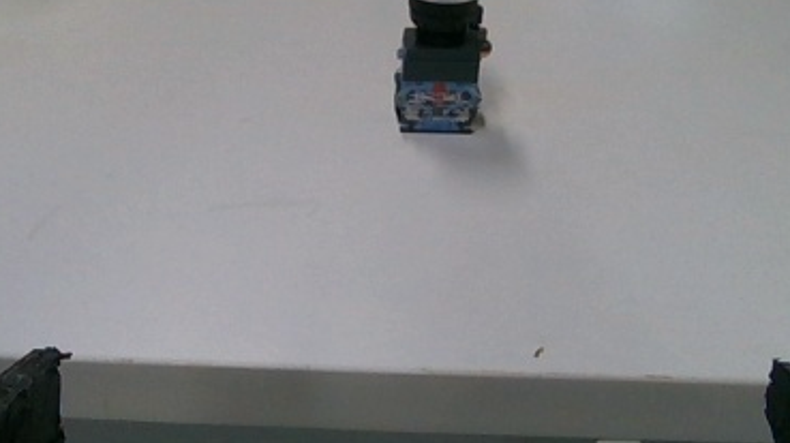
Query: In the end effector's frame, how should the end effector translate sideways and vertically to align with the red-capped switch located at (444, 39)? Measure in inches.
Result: 1.5 right, 2.1 down
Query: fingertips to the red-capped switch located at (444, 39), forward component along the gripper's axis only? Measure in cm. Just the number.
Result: 26.1
